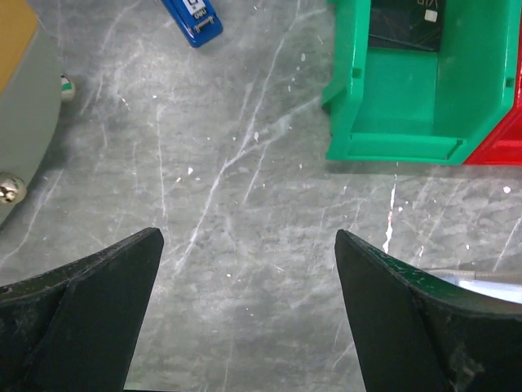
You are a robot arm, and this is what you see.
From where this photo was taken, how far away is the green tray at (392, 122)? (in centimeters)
approx. 30.0 centimetres
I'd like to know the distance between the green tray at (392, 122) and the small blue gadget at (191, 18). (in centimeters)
approx. 19.7 centimetres
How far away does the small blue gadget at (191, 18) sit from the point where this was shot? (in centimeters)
approx. 24.7 centimetres
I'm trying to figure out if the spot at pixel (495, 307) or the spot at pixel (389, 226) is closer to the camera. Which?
the spot at pixel (495, 307)
